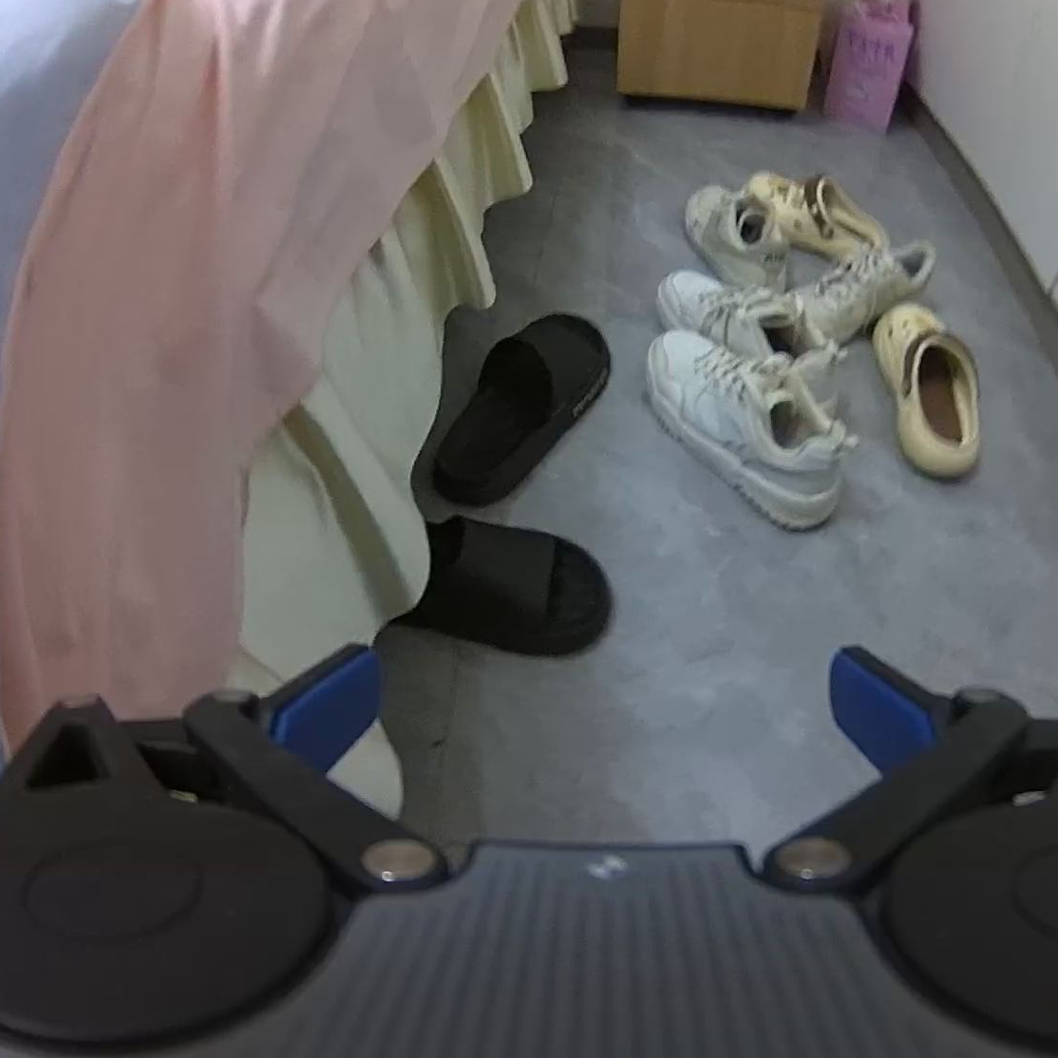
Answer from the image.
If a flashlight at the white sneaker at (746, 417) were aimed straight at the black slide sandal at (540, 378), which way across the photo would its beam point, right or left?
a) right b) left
b) left
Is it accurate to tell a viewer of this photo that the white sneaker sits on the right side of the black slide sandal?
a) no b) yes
b) yes
